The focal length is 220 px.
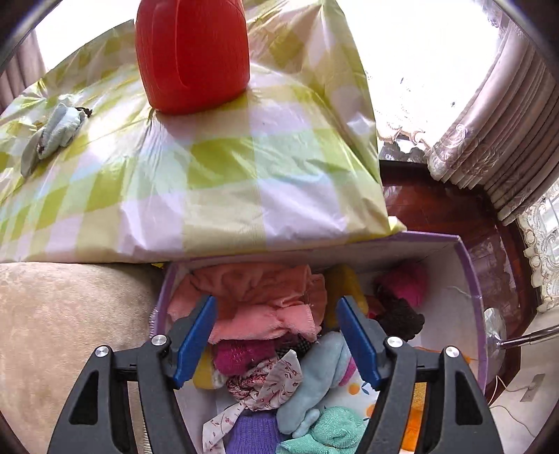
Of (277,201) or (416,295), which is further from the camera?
(416,295)

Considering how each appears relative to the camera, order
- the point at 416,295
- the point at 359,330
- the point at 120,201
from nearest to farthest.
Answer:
the point at 359,330 → the point at 120,201 → the point at 416,295

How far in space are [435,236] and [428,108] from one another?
3.269ft

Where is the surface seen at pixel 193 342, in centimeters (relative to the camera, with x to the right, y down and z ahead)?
(-3.3, 4.1, 7.7)

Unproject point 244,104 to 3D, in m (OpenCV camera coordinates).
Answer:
(-0.036, -0.158, 0.210)

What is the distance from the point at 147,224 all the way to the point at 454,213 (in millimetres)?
1405

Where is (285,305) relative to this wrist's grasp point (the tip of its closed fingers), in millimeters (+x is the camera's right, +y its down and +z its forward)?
(8, 16, 42)

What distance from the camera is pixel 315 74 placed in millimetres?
208

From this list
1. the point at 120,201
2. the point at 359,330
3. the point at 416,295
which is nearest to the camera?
the point at 359,330

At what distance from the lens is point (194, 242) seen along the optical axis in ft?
0.459

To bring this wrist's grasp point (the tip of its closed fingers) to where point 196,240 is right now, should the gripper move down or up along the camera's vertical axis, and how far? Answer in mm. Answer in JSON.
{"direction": "up", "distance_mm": 37}

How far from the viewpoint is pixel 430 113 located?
0.715 meters

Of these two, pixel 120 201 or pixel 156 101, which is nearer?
pixel 120 201

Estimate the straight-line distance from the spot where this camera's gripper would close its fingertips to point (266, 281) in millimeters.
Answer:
62

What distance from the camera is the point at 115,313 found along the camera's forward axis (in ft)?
0.355

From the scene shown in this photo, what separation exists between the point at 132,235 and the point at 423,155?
4.369 ft

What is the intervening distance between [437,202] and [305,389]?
4.085ft

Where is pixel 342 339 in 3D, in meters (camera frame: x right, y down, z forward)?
(0.063, 0.092, 0.180)

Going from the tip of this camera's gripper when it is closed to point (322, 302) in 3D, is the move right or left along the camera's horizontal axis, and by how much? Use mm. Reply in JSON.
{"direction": "right", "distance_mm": 42}

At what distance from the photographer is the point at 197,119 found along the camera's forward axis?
0.198 meters

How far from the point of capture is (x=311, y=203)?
0.153 m

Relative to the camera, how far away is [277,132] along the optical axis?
0.607 feet

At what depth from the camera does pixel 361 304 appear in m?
0.199

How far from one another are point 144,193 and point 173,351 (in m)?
0.140

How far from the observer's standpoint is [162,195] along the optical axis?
0.153m

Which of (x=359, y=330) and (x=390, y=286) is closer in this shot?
(x=359, y=330)

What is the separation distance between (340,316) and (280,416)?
5.78 inches
